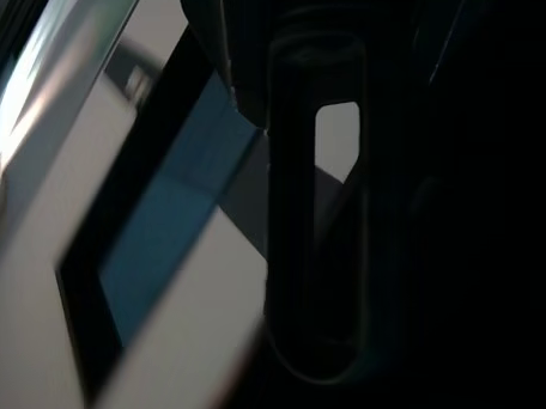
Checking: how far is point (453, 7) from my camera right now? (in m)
It's about 0.068 m away.

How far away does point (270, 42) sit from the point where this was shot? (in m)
The camera is 0.067 m from point (270, 42).

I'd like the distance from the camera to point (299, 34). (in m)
Its depth is about 0.065 m.

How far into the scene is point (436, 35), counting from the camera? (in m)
The depth is 0.071 m.

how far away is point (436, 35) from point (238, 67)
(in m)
0.031 m or so.

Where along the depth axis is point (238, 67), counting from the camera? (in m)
Roughly 0.072 m.

